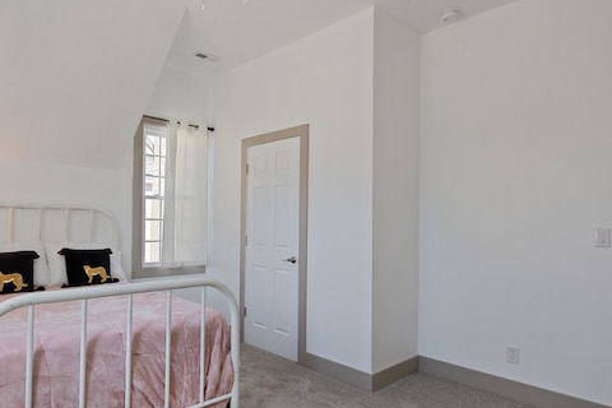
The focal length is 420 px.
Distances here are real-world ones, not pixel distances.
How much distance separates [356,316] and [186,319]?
4.51 ft

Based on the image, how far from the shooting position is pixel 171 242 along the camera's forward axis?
4.05m

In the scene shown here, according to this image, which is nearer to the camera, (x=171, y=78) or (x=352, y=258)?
(x=352, y=258)

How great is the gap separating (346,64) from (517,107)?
1.24 meters

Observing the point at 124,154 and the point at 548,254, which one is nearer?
the point at 548,254

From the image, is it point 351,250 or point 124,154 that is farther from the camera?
point 124,154

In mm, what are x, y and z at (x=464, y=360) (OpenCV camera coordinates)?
(1175, 1173, 3262)

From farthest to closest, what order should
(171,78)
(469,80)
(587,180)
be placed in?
(171,78) → (469,80) → (587,180)

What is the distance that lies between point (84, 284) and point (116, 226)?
0.77 m

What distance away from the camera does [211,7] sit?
3041 mm

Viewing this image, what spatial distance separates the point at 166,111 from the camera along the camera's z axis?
13.5 ft

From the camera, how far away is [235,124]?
13.8 ft

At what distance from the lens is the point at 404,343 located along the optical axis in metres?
3.37

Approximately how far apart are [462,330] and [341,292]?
949mm

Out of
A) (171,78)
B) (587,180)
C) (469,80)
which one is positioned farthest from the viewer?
(171,78)

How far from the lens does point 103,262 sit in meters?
3.34

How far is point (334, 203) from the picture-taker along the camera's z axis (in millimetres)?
3334

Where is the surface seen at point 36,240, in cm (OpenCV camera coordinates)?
(-225, 30, 331)

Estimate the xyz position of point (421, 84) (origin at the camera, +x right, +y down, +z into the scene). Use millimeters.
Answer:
(930, -974, 3601)

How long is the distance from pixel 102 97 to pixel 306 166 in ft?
5.83

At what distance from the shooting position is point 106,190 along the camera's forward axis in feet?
12.4

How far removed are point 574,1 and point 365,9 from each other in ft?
4.30

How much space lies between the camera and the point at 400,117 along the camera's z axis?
3.39 m
